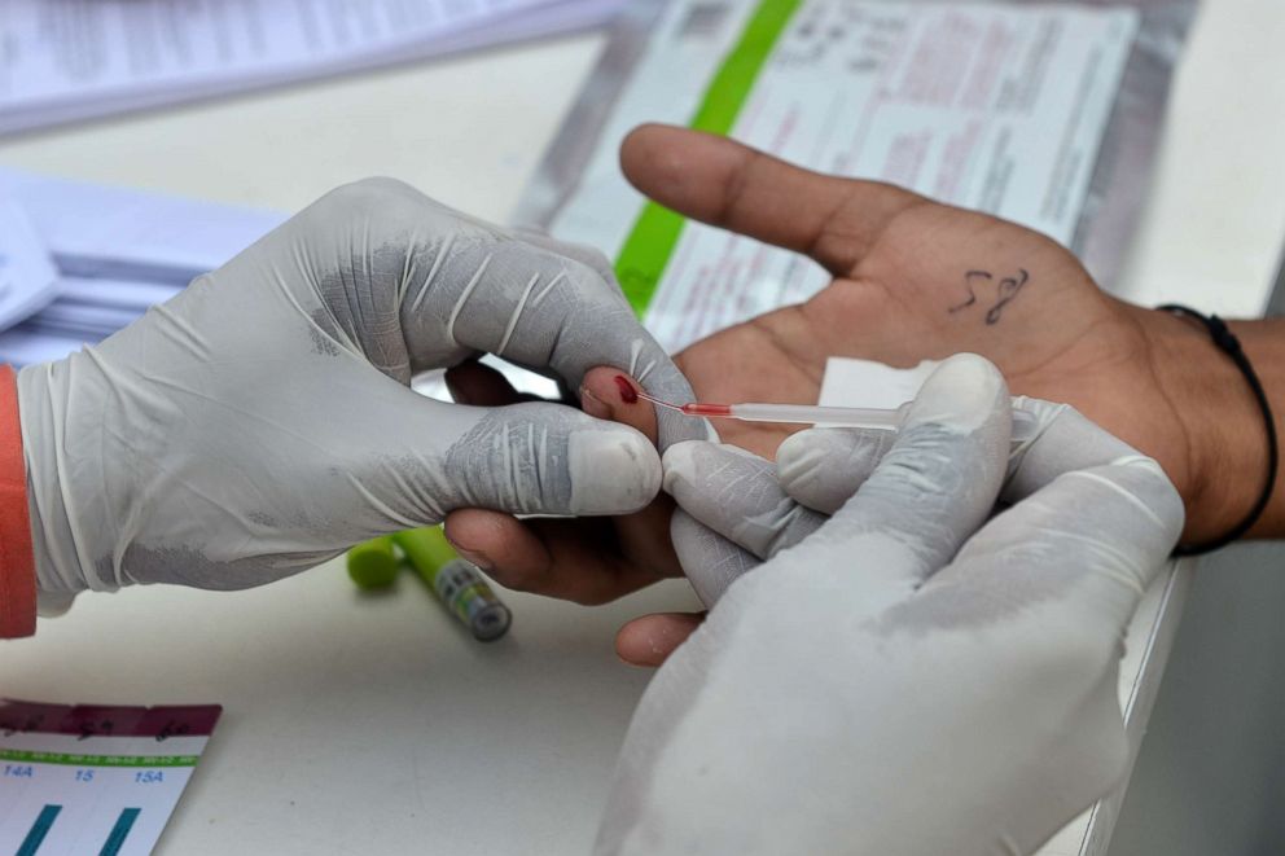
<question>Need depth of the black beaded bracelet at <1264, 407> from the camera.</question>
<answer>The black beaded bracelet at <1264, 407> sits about 47.1 centimetres away.</answer>
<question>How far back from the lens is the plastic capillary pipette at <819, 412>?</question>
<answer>Somewhere near 40.0 centimetres.</answer>
